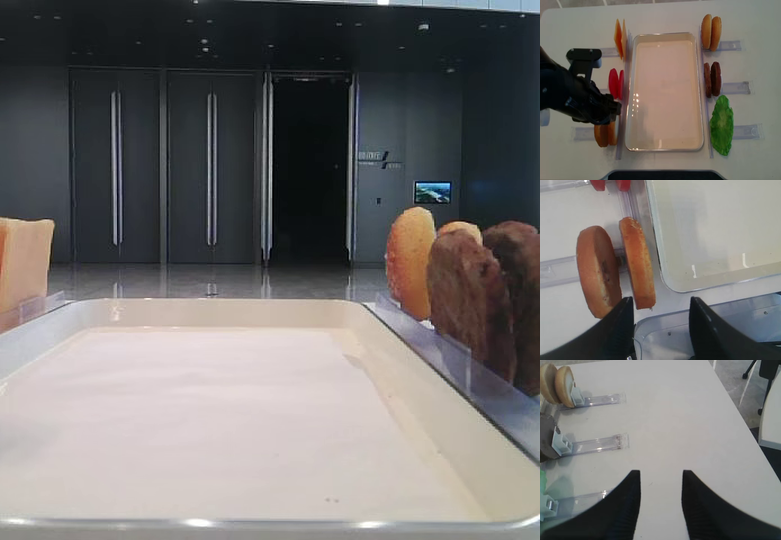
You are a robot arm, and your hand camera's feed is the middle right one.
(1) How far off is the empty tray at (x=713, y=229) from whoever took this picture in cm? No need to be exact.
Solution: 25
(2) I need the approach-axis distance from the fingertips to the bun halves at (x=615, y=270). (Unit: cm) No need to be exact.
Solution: 10
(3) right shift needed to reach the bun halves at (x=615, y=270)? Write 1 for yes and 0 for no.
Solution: 0
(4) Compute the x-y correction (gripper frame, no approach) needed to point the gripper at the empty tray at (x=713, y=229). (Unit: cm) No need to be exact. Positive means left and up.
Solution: (-7, 2)
